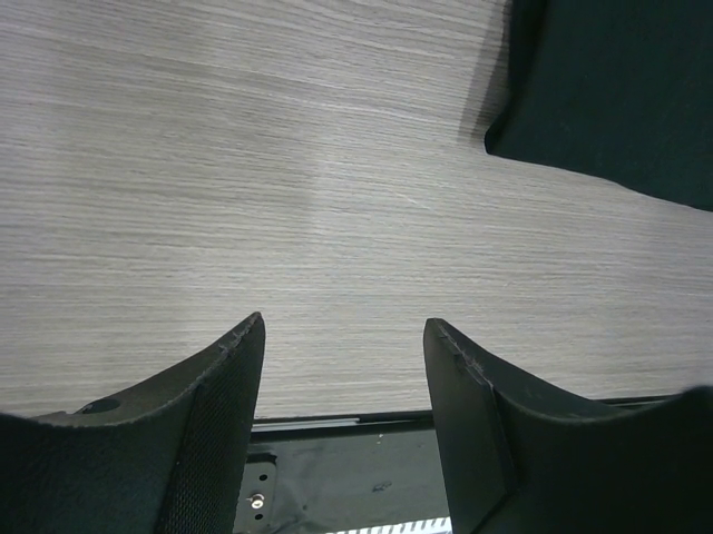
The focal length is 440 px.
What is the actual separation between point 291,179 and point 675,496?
0.246m

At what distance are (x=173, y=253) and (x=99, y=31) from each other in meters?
0.119

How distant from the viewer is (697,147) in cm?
33.2

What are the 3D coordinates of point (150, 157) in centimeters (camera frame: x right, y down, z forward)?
(-11.3, -6.2, 23.8)

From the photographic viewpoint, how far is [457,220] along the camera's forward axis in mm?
307

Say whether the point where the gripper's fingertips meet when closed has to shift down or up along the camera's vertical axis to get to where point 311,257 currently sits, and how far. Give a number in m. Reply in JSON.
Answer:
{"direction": "up", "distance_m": 0.026}

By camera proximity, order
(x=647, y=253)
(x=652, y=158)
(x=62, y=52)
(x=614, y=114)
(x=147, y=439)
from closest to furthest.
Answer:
(x=147, y=439) < (x=62, y=52) < (x=614, y=114) < (x=652, y=158) < (x=647, y=253)

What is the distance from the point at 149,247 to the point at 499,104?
0.237 metres

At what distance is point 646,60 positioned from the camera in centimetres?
30.1

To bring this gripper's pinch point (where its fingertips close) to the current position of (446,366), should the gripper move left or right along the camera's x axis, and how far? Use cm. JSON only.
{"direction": "right", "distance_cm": 2.7}

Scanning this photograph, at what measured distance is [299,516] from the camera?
1.187 feet

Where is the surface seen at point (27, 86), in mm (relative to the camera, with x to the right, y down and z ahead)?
(-162, -90, 212)

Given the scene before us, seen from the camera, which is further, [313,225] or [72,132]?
[313,225]

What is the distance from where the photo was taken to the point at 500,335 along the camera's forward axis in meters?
0.357

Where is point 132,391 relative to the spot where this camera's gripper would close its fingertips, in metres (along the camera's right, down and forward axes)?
(-0.041, 0.006, -0.065)

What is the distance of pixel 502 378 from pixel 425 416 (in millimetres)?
295

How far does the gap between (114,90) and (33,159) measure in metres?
0.055

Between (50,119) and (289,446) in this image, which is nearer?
(50,119)

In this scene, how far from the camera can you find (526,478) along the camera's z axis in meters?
0.066

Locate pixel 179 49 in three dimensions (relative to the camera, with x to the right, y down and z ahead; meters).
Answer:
(-0.092, -0.114, 0.224)

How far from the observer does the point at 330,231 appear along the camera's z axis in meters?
0.283

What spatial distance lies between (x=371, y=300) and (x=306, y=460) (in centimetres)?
14.2

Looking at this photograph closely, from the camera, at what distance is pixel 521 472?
0.068 meters

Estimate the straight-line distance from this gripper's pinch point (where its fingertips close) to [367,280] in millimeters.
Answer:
155

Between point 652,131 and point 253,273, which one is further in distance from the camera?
point 652,131

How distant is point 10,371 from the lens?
0.844 feet

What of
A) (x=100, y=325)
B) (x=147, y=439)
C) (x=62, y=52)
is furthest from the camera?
(x=100, y=325)
